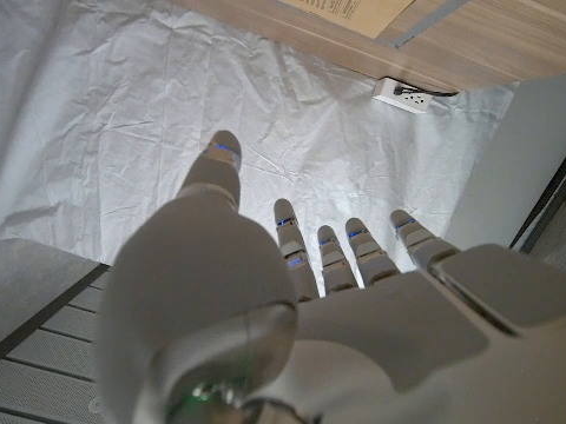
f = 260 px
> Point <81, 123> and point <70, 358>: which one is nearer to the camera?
point <81, 123>
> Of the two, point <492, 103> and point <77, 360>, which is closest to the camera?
point <492, 103>
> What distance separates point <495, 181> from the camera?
~142 cm
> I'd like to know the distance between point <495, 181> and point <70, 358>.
~242 cm
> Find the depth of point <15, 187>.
~91 cm
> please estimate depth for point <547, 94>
~128 cm
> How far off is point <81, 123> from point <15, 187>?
~36 cm
